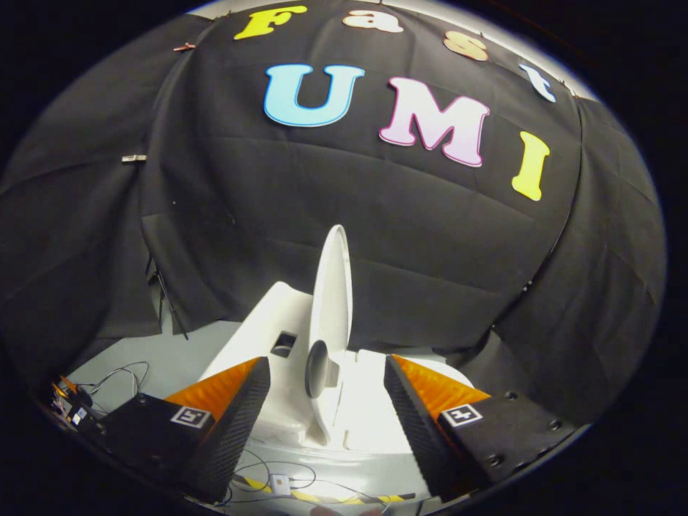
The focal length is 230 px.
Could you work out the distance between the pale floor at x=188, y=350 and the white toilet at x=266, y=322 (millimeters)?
1294
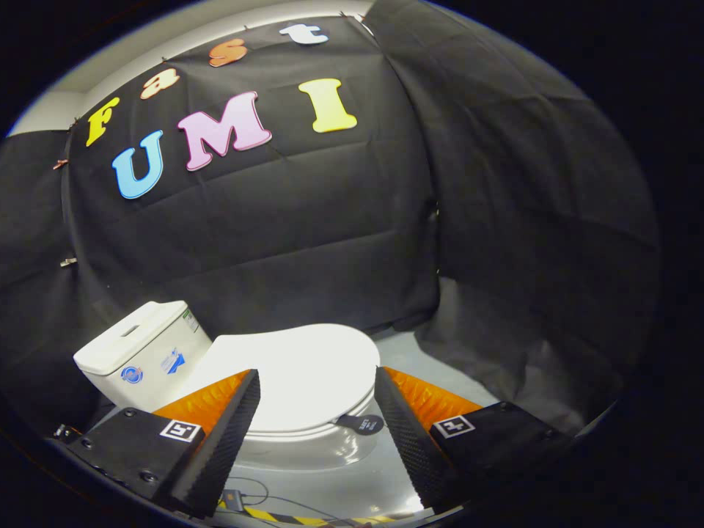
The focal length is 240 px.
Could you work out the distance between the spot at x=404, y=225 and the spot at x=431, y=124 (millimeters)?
510
